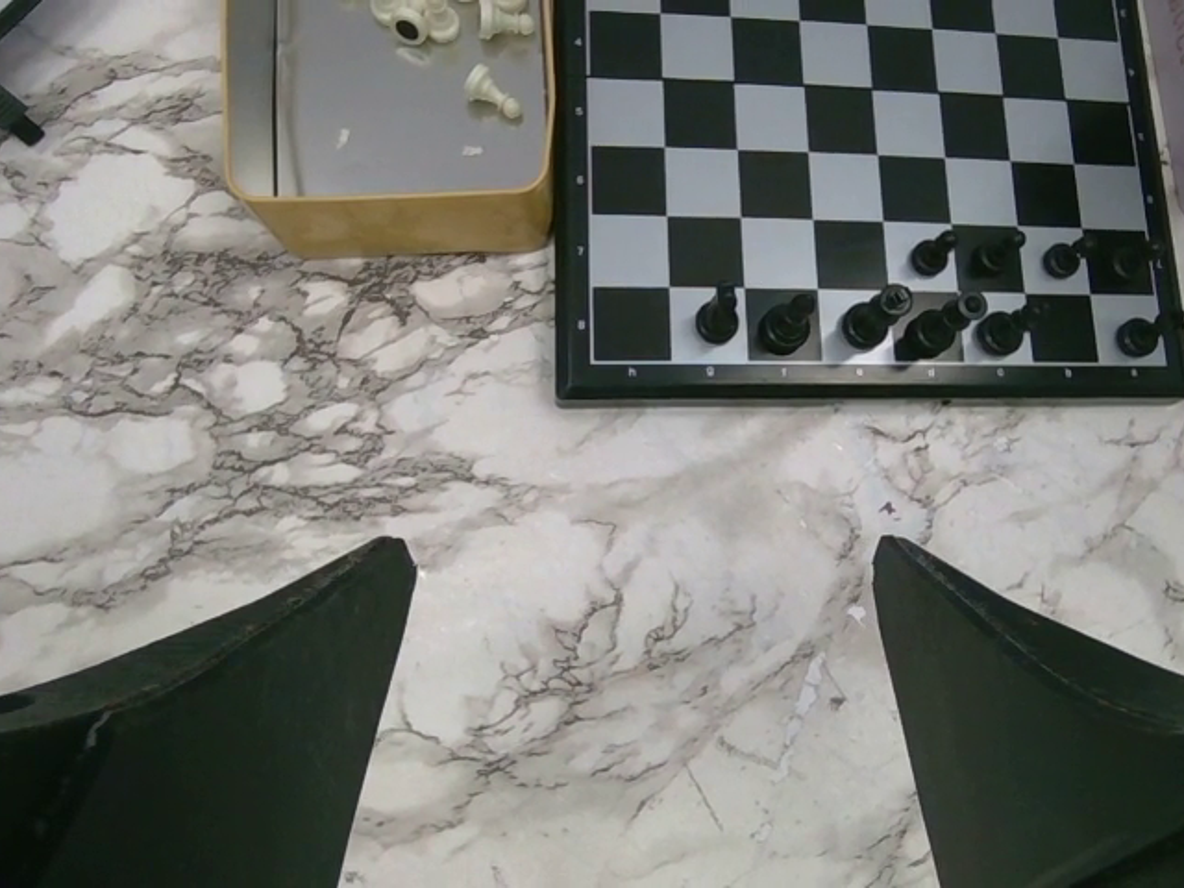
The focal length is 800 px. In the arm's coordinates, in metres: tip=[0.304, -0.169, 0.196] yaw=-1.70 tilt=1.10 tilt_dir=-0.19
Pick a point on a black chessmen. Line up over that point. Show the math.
Black chessmen: pixel (870, 315)
Going straight down, the gripper lands at: (603, 597)
Gap right in the picture ≈ 0.104 m
Gap up in the picture ≈ 0.110 m
Picture right, in the arm's axes = (cos(yaw), sin(yaw)) = (cos(-1.70), sin(-1.70)) = (-0.129, -0.992)
Picture up, in the arm's axes = (-sin(yaw), cos(yaw)) = (0.992, -0.129)
Move = gap right × picture right + gap up × picture up = 0.104 × (-0.129, -0.992) + 0.110 × (0.992, -0.129) = (0.096, -0.117) m
New position = tip + move = (0.304, -0.169) + (0.096, -0.117) = (0.400, -0.286) m
Length of the move = √(0.096² + (-0.117)²) = 0.151 m
Already lined up (within 0.02 m)? 0.151 ≥ 0.02, so no
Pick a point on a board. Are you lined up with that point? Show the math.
Board: pixel (805, 134)
Going straight down, the gripper lands at: (603, 597)
Gap right in the picture ≈ 0.084 m
Gap up in the picture ≈ 0.198 m
Picture right, in the arm's axes = (cos(yaw), sin(yaw)) = (cos(-1.70), sin(-1.70)) = (-0.129, -0.992)
Picture up, in the arm's axes = (-sin(yaw), cos(yaw)) = (0.992, -0.129)
Move = gap right × picture right + gap up × picture up = 0.084 × (-0.129, -0.992) + 0.198 × (0.992, -0.129) = (0.186, -0.109) m
New position = tip + move = (0.304, -0.169) + (0.186, -0.109) = (0.490, -0.278) m
Length of the move = √(0.186² + (-0.109)²) = 0.216 m
Lined up (within 0.02 m)? 0.216 ≥ 0.02, so no
